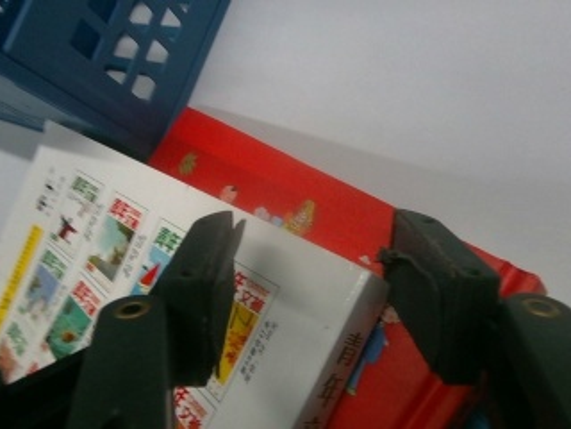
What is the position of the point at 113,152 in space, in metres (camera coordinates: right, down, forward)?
(-0.074, -0.026, 0.164)

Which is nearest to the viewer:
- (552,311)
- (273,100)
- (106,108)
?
(552,311)

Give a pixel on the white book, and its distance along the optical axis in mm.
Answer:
[302,322], 111 mm

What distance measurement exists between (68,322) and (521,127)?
0.20 meters

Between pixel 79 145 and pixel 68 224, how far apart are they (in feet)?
0.12

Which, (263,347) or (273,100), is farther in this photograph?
(273,100)

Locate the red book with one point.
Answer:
(293, 192)

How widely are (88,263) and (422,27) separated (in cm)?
17.8

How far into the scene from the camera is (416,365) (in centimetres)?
10.2

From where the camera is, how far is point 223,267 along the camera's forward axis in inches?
3.16

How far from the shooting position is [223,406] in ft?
0.39

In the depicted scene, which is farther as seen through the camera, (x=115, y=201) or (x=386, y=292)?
(x=115, y=201)

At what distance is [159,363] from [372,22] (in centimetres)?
18.4

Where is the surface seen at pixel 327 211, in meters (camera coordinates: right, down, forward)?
(0.014, -0.001, 0.130)

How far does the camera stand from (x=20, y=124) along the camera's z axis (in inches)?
9.87

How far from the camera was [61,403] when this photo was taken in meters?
0.06

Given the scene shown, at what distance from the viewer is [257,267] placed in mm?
106

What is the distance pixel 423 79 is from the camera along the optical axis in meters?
0.17

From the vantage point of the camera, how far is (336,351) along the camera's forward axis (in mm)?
106
